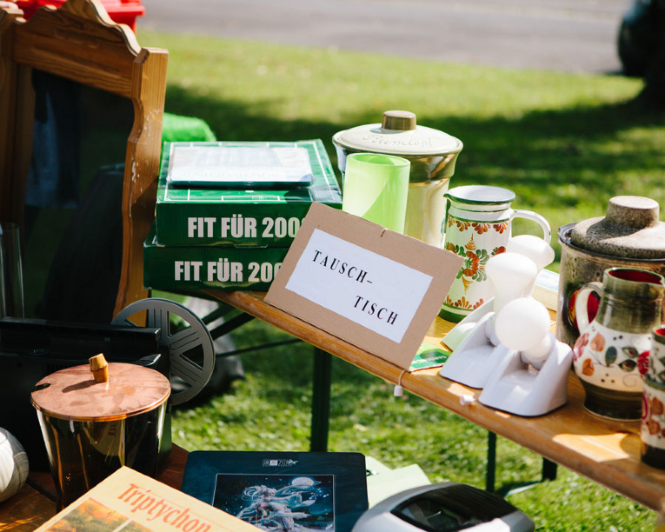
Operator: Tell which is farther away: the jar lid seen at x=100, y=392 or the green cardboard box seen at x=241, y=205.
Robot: the green cardboard box
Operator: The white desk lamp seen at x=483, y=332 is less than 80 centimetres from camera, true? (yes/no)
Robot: no
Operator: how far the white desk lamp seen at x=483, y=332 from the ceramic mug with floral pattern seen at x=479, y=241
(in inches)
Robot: ~5.5 inches
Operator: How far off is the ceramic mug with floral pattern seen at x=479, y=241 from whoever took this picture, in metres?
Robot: ~1.457 metres
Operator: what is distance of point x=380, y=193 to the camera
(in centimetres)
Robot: ~149.1 centimetres
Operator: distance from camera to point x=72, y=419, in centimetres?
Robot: ~129.6 centimetres
